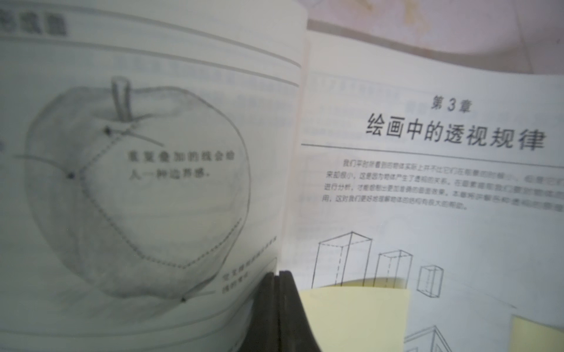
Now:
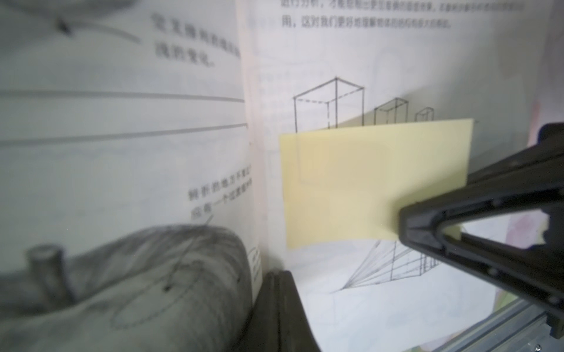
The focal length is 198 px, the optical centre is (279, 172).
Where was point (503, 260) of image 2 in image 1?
moved
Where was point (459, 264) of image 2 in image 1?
moved
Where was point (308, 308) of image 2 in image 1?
out of view
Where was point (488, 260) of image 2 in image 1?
moved
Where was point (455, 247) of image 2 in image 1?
moved
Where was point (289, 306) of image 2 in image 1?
on the gripper
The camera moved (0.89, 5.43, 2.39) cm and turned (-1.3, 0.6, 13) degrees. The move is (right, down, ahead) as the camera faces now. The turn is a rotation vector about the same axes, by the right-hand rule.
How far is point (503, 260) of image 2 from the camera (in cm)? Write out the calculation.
Match in image 1: it moved, so can't triangulate
Depth by eye ≈ 8.0 cm
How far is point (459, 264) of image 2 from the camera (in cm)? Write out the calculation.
Match in image 1: it moved, so can't triangulate
Depth by eye ≈ 9.0 cm
